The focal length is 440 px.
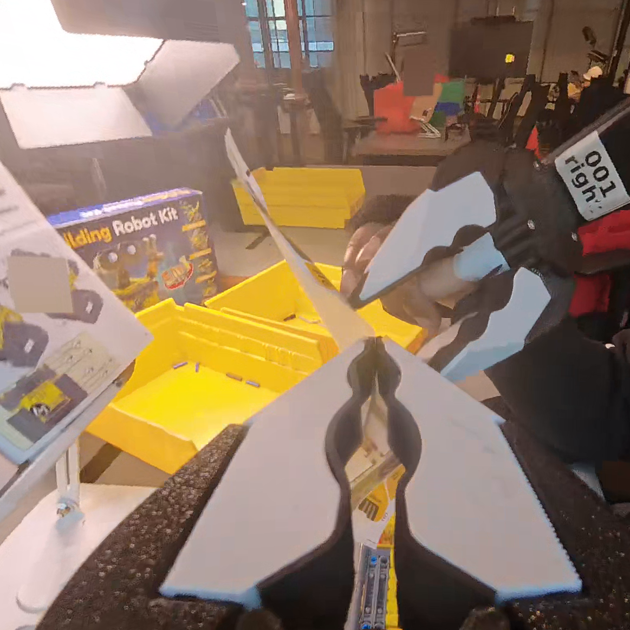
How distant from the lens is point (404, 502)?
72mm

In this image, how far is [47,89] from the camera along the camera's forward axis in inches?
28.27

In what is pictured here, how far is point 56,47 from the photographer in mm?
626

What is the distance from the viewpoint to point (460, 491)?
73 mm

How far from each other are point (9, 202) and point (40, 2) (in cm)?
23.5

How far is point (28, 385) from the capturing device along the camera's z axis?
1.155 feet

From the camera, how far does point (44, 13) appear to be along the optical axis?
1.811 feet

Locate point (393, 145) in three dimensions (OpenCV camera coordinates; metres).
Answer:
(0.561, -1.082, 3.032)

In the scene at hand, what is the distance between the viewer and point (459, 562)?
0.06 metres

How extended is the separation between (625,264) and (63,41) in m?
1.11

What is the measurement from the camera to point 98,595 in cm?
6.3

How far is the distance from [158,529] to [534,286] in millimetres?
196

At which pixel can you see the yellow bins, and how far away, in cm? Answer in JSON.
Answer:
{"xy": [201, 401], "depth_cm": 65.0}

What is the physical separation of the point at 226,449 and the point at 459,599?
0.174 ft

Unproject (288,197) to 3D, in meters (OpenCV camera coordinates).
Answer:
(-0.046, -0.272, 1.147)
